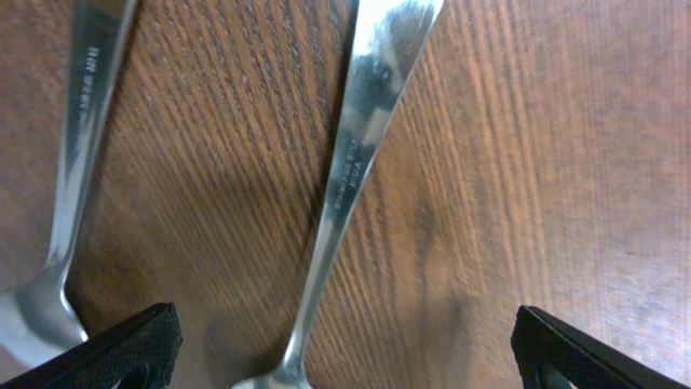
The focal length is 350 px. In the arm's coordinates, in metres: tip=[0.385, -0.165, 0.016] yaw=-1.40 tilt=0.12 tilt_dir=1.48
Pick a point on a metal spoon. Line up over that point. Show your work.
Metal spoon: at (41, 330)
Where the gripper would land: (350, 271)
Error right in the picture ~ -0.120 m
Error up in the picture ~ -0.034 m
Picture right, in the arm's axes = (cos(yaw), sin(yaw)) = (cos(-1.40), sin(-1.40)) = (0.170, -0.985)
Picture up, in the arm's axes = (-sin(yaw), cos(yaw)) = (0.985, 0.170)
Move = error right * picture right + error up * picture up = -0.120 * (0.170, -0.985) + (-0.034) * (0.985, 0.170) = (-0.054, 0.112) m
New position = tip + move = (0.385, -0.165) + (-0.054, 0.112) = (0.331, -0.053) m
Length of the move = sqrt((-0.054)**2 + 0.112**2) = 0.124 m
Lined up already (within 0.02 m)? 0.124 >= 0.02, so no
